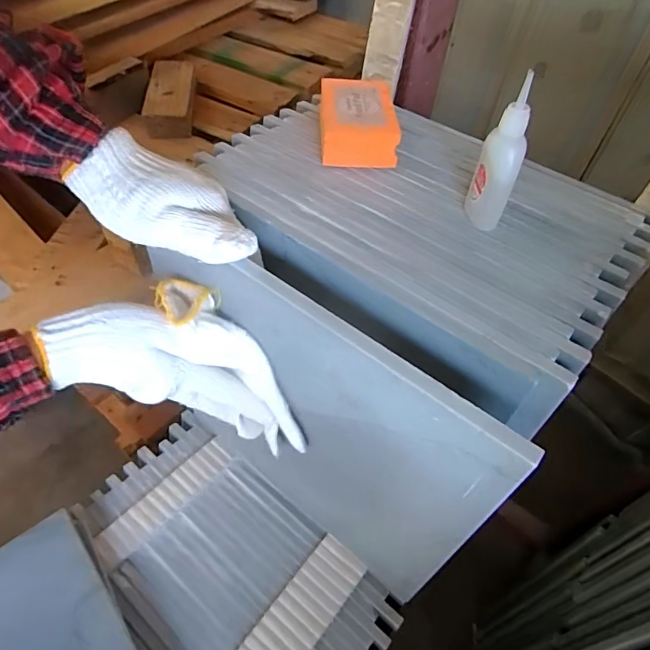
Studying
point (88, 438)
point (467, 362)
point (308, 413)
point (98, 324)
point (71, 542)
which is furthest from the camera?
point (88, 438)

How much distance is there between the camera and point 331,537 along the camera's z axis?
0.483 m

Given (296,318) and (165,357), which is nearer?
(296,318)

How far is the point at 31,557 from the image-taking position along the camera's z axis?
43.3 cm

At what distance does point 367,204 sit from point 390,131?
5.9 centimetres

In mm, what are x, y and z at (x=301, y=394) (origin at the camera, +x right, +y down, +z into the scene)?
(-17, 50, 336)

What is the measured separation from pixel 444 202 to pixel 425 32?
0.179 metres

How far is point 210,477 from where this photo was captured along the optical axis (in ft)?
1.696

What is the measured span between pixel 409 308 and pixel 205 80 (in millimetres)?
714

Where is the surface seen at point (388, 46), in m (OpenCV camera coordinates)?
(0.058, -0.253, 0.424)

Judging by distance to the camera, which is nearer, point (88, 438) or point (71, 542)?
point (71, 542)

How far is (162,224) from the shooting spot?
29.0 centimetres

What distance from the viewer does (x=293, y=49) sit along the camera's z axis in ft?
2.937

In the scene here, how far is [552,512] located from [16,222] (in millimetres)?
1034

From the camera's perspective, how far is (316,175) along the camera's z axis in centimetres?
37.1

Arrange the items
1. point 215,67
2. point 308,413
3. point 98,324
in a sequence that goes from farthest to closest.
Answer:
point 215,67 > point 308,413 > point 98,324

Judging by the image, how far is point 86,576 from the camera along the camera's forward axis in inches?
16.76

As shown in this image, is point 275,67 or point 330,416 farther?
point 275,67

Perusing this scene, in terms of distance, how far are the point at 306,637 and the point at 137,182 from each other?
0.410 m

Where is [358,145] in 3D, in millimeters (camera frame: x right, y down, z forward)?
(25, -137, 358)

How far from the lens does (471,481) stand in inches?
10.20

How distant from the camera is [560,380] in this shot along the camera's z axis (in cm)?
25.3

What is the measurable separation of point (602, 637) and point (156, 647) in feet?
1.332
